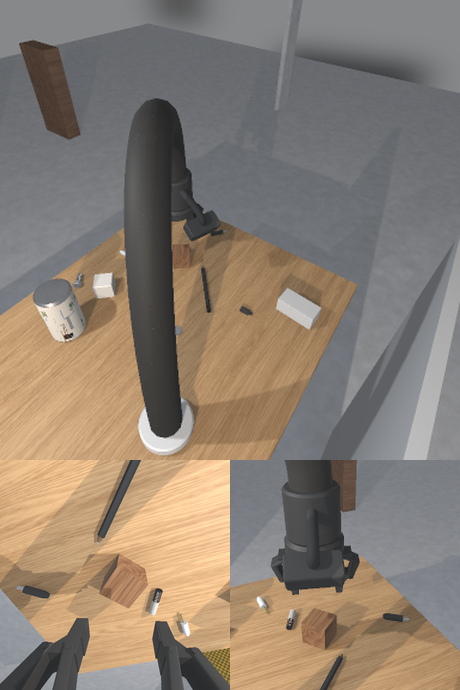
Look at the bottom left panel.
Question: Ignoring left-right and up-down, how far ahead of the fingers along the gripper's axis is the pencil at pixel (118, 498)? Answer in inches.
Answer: Along where the gripper points, the separation between its tips and the pencil at pixel (118, 498) is 3.4 inches.

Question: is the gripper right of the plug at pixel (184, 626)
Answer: No

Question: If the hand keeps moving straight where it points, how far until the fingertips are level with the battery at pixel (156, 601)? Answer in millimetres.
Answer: The axial distance from the jaws to the battery at pixel (156, 601) is 85 millimetres.

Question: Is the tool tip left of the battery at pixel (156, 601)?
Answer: Yes

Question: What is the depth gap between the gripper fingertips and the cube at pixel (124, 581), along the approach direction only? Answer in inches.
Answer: The cube at pixel (124, 581) lies ahead of the gripper tips, along the gripper axis, by 2.2 inches.

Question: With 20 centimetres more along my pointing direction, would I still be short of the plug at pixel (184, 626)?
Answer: No

